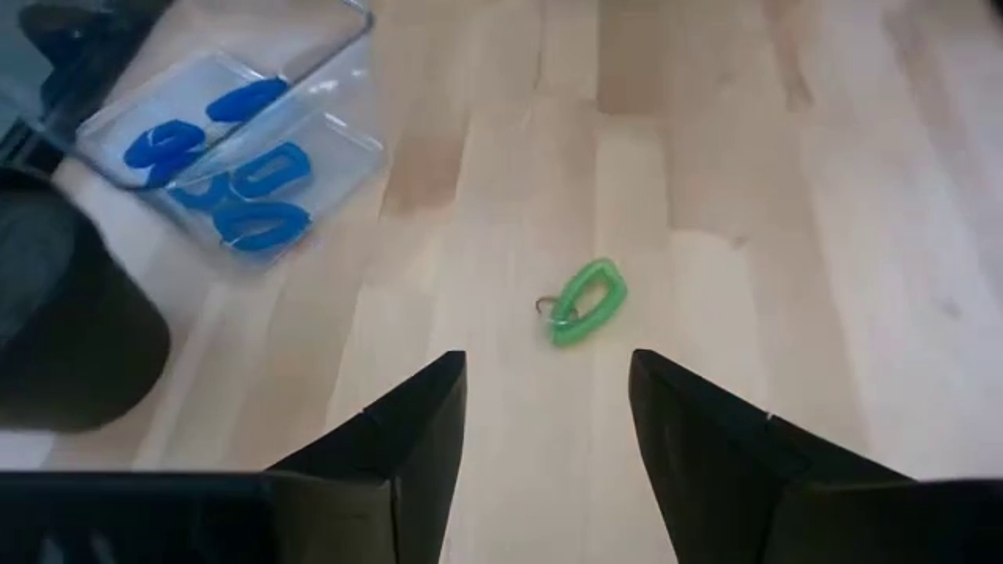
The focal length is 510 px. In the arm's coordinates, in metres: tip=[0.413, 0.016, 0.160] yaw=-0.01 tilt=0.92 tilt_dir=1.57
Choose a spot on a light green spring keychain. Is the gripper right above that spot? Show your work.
Light green spring keychain: at (572, 326)
Where the gripper would land: (533, 514)
Gap right in the image: about 0.027 m
Gap up in the image: about 0.101 m
Image right, in the arm's axes = (cos(yaw), sin(yaw)) = (cos(-0.01), sin(-0.01)) = (1.000, -0.010)
Image up, in the arm's axes = (-sin(yaw), cos(yaw)) = (0.010, 1.000)
Move = gap right * image right + gap up * image up = 0.027 * (1.000, -0.010) + 0.101 * (0.010, 1.000) = (0.028, 0.101) m
Goal = tip + move = (0.413, 0.016) + (0.028, 0.101) = (0.441, 0.117) m
Length of the move = sqrt(0.028^2 + 0.101^2) = 0.105 m
Lined up (within 0.02 m)? 0.105 >= 0.02, so no
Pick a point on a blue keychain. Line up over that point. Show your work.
Blue keychain: at (242, 102)
Where the gripper would land: (533, 514)
Gap right in the image: about -0.210 m
Gap up in the image: about 0.279 m
Image right, in the arm's axes = (cos(yaw), sin(yaw)) = (cos(-0.01), sin(-0.01)) = (1.000, -0.010)
Image up, in the arm's axes = (-sin(yaw), cos(yaw)) = (0.010, 1.000)
Move = gap right * image right + gap up * image up = -0.210 * (1.000, -0.010) + 0.279 * (0.010, 1.000) = (-0.207, 0.281) m
Goal = tip + move = (0.413, 0.016) + (-0.207, 0.281) = (0.206, 0.297) m
Length of the move = sqrt((-0.207)^2 + 0.281^2) = 0.349 m
Lined up before moving (within 0.02 m)? 0.349 >= 0.02, so no
